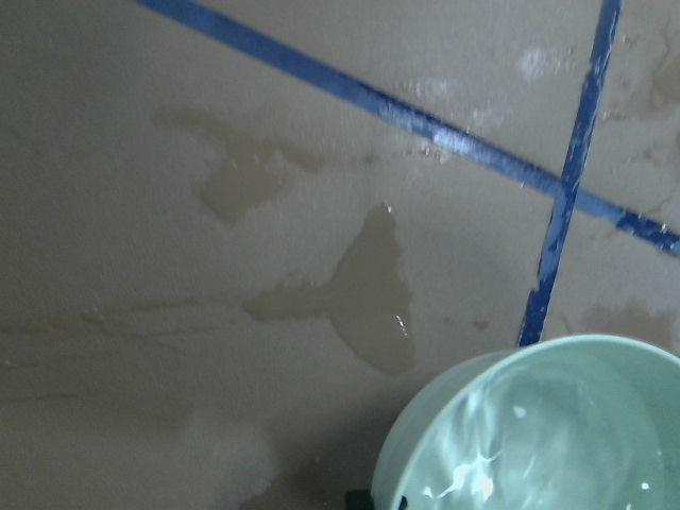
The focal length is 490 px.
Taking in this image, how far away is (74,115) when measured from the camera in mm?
169

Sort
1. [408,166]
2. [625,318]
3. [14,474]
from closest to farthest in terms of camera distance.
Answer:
[14,474], [408,166], [625,318]

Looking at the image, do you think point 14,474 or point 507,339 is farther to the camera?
point 507,339

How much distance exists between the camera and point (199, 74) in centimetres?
18.2

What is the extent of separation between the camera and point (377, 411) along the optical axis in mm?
192

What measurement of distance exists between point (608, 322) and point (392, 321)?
0.10 metres

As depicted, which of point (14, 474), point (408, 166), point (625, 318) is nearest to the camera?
point (14, 474)

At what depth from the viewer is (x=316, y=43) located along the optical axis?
0.637 ft

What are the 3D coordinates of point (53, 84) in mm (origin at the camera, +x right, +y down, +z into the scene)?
(-98, -59, 168)

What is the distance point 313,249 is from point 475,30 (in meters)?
0.12

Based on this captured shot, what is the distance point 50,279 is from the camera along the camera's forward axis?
164 mm

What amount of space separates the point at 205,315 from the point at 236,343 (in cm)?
1.5

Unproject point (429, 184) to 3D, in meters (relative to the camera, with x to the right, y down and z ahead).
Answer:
(0.037, -0.030, 0.204)

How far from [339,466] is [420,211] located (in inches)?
4.10

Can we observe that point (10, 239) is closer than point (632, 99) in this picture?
Yes

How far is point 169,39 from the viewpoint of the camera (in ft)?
0.59

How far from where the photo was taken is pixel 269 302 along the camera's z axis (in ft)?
0.60

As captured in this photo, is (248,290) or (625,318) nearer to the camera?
(248,290)

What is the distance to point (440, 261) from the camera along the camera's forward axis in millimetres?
203

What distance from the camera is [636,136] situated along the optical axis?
23.4 cm

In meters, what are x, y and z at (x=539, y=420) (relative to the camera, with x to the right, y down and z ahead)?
(0.077, 0.063, 0.193)

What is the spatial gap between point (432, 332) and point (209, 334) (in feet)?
0.29

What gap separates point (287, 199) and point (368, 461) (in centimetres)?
10.5
